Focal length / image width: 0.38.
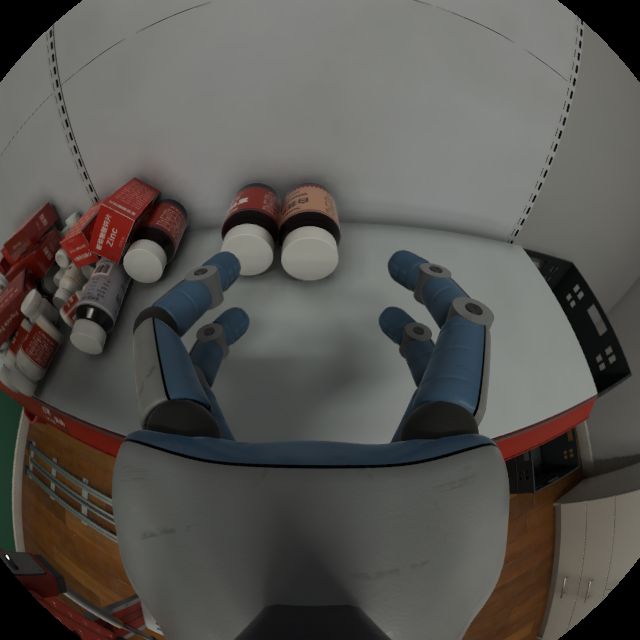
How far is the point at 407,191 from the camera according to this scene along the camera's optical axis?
0.913ft

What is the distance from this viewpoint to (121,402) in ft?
0.539

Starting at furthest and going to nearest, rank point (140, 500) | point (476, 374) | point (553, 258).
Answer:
point (553, 258), point (476, 374), point (140, 500)

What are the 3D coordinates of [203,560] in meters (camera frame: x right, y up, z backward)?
(-0.015, -0.030, -0.017)

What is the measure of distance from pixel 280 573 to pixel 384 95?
0.327m

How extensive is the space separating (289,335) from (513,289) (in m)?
0.302

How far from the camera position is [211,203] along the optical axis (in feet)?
0.940

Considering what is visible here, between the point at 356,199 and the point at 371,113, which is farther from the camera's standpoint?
the point at 356,199

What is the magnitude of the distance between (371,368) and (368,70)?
1.005 feet

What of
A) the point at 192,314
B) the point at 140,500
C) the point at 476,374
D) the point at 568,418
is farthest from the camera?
the point at 568,418

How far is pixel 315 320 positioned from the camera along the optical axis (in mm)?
221

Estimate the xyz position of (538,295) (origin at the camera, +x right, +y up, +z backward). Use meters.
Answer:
(0.324, 0.036, -0.251)

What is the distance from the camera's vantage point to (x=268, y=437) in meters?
0.160

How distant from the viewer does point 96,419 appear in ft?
0.491

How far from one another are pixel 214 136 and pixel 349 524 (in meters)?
0.334

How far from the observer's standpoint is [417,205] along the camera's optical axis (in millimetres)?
295

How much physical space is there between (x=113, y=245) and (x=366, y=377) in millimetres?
308

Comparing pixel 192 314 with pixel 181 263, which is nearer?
pixel 192 314

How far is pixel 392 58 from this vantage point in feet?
0.441

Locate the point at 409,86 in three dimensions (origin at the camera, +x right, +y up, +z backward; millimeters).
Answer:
(98, 256, -161)

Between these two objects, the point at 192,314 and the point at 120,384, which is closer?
the point at 192,314

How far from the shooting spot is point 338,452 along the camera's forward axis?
0.035m

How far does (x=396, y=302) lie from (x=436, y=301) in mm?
150
